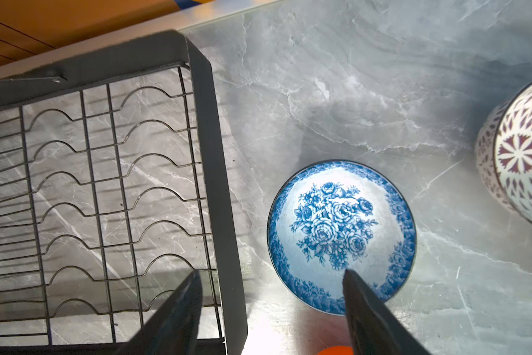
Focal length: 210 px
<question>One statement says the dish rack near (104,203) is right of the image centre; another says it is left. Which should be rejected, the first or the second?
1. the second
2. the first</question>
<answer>2</answer>
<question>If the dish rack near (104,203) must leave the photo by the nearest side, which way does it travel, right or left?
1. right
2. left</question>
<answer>2</answer>
